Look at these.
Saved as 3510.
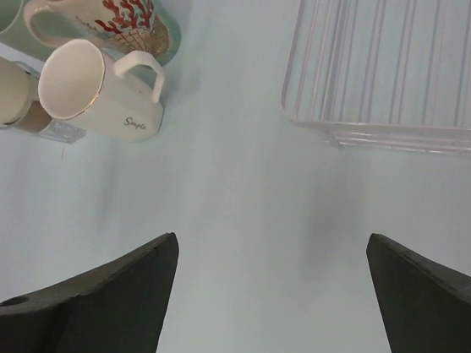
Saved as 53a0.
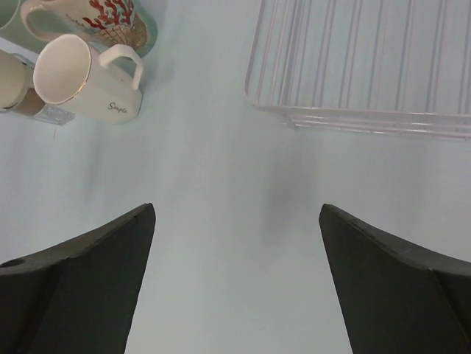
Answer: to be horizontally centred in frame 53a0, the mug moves right.
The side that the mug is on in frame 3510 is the left.
